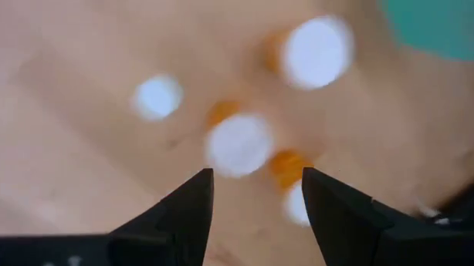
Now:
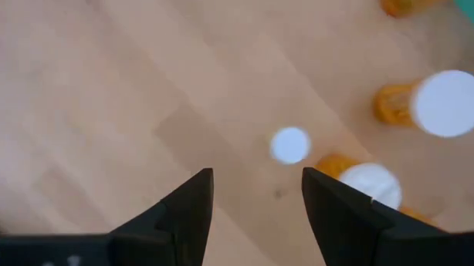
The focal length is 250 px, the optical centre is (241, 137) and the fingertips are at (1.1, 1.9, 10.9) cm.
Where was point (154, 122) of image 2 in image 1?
[10, 68]
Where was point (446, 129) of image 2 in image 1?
[318, 79]
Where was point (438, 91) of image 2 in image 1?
[305, 42]
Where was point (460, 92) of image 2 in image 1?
[324, 43]
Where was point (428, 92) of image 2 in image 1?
[297, 43]
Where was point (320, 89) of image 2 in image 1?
[206, 34]
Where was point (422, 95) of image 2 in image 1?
[292, 46]
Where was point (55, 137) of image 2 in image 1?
out of view
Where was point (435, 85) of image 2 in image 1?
[302, 36]
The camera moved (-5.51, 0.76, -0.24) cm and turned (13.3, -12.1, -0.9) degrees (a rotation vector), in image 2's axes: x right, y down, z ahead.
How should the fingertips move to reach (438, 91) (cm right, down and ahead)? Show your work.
Match in image 1: (305, 42)
Lens distortion: small
With the camera's turn undone = (305, 42) rotated by (-13.3, 12.1, 0.9) degrees = (361, 101)
Parallax in x = 361 - 438 = -77 px
Pixels from centre = 361 - 241 = 120 px
Depth = (focal length * move right - pixels from centre * move ahead) / parallax = (250 * (-5.51) - 120 * (-0.24)) / (-77) = (-1377.5 - (-28.8)) / (-77) = -1348.7 / (-77) = 17.5 cm
Right of the camera ≈ 14.0 cm
Down from the camera ≈ -3.3 cm
From the fingertips = (right, down, depth) - fingertips = (14.0, -3.3, 17.5) - (1.1, 1.9, 10.9) = (12.9, -5.2, 6.6) cm
Between the fingers? no
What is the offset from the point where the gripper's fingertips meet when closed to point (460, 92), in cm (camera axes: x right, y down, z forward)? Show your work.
Match in image 1: (324, 43)
Lens distortion: small
With the camera's turn undone = (324, 43) rotated by (-13.3, 12.1, 0.9) degrees = (382, 101)
Parallax in x = 382 - 460 = -78 px
Pixels from centre = 382 - 241 = 141 px
Depth = (focal length * move right - pixels from centre * move ahead) / parallax = (250 * (-5.51) - 141 * (-0.24)) / (-78) = (-1377.5 - (-33.84)) / (-78) = -1343.66 / (-78) = 17.2 cm
Right of the camera ≈ 15.3 cm
Down from the camera ≈ -3.2 cm
From the fingertips = (right, down, depth) - fingertips = (15.3, -3.2, 17.2) - (1.1, 1.9, 10.9) = (14.2, -5.1, 6.3) cm
Between the fingers? no
